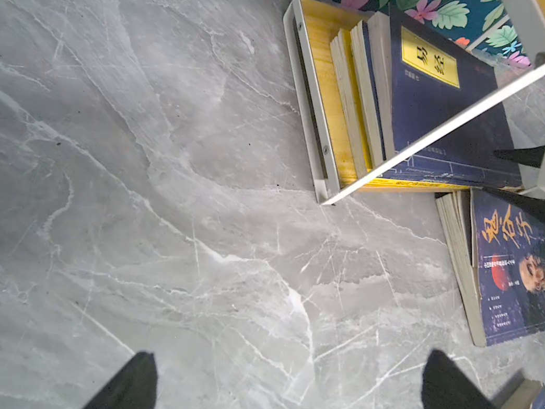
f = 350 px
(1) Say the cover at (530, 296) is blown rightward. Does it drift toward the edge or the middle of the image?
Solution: The edge.
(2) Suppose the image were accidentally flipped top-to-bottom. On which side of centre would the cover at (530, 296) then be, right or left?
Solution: Right.
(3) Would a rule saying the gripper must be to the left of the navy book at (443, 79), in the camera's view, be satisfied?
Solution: Yes.
